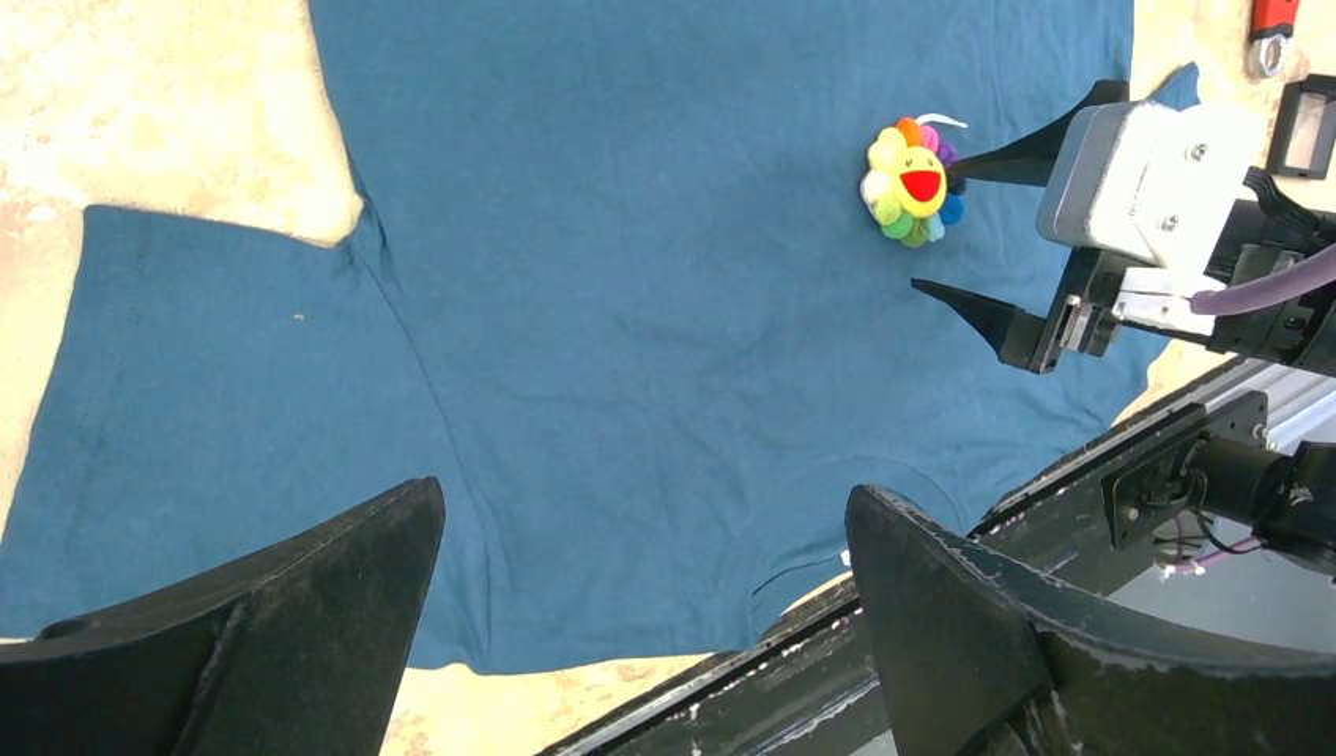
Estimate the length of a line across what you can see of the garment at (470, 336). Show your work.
Physical size: about 64.4 cm
Endpoints: (65, 336), (1144, 336)
Size in the image = 1144 - 65 = 1079 px
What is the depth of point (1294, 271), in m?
0.213
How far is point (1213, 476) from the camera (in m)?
0.542
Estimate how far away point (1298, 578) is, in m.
0.713
